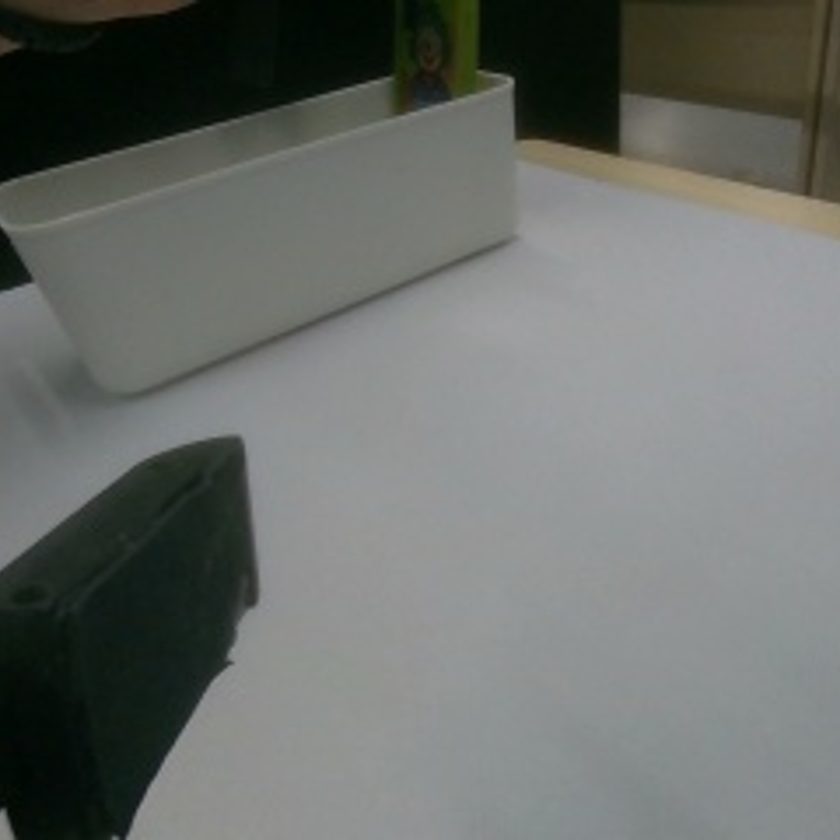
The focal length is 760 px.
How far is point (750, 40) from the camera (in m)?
1.707
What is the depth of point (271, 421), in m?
0.349
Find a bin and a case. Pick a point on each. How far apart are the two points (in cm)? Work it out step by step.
Bin: at (278, 225), depth ≈ 37.9 cm
Case: at (435, 54), depth ≈ 44.6 cm
Difference across the image ≈ 13.9 cm
Depth difference = 44.6 - 37.9 = 6.7 cm
Straight-line distance = sqrt(difference across the image^2 + depth difference^2) = sqrt(13.9^2 + 6.7^2) = 15.4 cm
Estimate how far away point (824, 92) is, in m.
1.636
